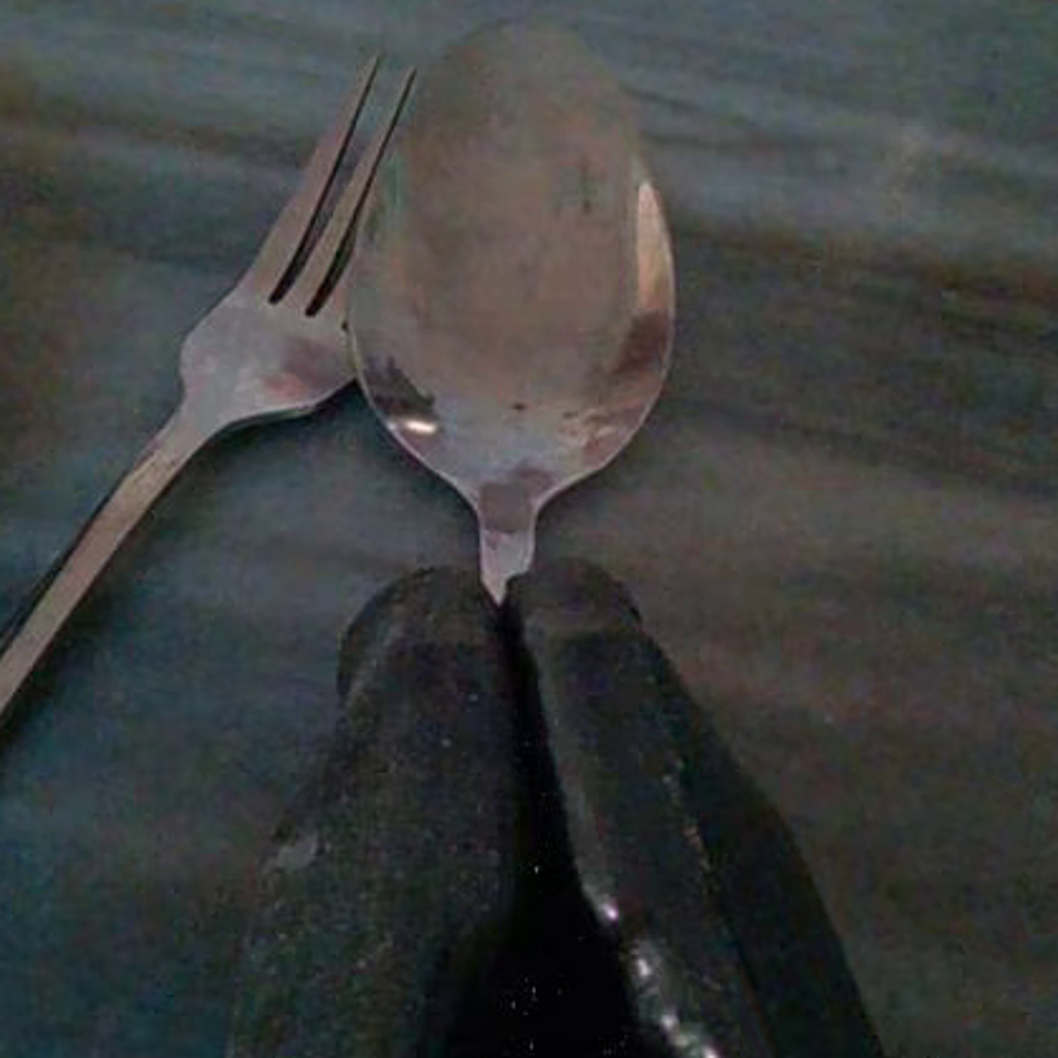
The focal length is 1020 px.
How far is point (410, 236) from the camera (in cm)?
13.4
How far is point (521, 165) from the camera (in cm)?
13.6
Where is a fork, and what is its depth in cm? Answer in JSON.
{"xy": [263, 357], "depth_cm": 11.8}
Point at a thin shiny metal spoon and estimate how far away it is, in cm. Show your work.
Location: (511, 324)
Edge pixels: (349, 313), (672, 313)
Apparent size = 672 − 349 = 323 px
Real size ≈ 4.0 cm
Depth = focal length × real size / apparent size = 1020 × 4.0 / 323 = 12.6 cm
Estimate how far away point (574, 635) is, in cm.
8.5
